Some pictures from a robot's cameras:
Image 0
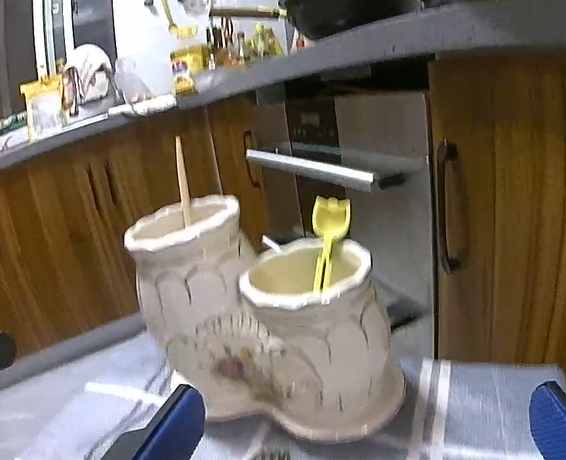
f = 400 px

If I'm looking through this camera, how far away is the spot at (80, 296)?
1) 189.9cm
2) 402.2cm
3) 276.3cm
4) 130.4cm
4)
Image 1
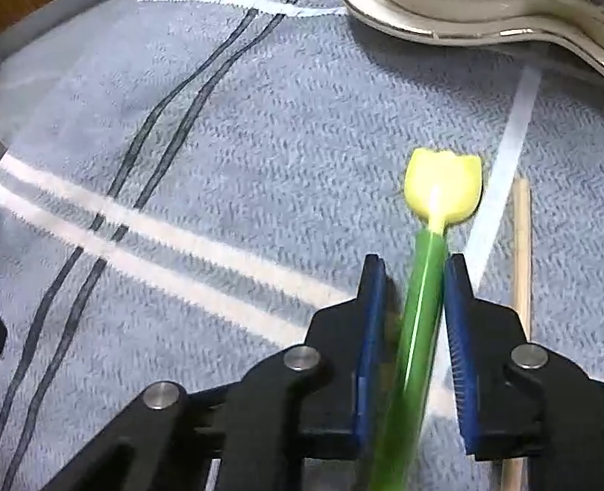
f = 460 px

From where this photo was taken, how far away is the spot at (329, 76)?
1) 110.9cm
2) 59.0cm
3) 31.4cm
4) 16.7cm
4)
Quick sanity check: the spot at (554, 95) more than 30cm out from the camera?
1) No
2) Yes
1)
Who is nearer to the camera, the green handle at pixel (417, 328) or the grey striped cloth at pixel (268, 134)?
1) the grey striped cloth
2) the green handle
2)
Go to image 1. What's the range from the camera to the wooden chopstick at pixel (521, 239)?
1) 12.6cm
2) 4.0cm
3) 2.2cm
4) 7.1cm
1)
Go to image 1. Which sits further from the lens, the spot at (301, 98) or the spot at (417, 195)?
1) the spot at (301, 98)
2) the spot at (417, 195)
1)
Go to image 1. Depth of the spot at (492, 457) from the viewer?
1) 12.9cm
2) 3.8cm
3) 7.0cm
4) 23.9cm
3)
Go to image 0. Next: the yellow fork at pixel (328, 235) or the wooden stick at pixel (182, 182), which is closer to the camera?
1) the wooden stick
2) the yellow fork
2)
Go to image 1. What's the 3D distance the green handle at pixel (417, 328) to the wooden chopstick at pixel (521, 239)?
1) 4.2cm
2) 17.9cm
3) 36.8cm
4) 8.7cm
1)
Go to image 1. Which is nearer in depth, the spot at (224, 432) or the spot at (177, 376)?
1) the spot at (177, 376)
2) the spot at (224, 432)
2)
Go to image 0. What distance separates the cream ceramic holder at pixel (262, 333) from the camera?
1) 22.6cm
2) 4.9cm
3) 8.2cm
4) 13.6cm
1)
